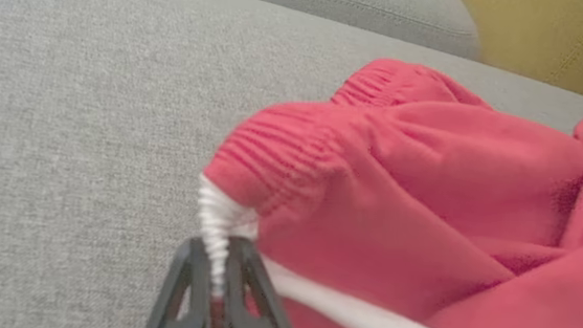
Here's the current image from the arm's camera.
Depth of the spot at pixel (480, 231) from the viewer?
It's roughly 0.161 metres from the lens.
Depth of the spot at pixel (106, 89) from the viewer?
It's roughly 0.196 metres from the lens.
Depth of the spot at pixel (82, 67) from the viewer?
It's roughly 0.201 metres from the lens.
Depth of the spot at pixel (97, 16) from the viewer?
It's roughly 0.241 metres from the lens.
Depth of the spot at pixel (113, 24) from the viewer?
It's roughly 0.240 metres from the lens.
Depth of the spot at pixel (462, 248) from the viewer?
It's roughly 0.132 metres from the lens.
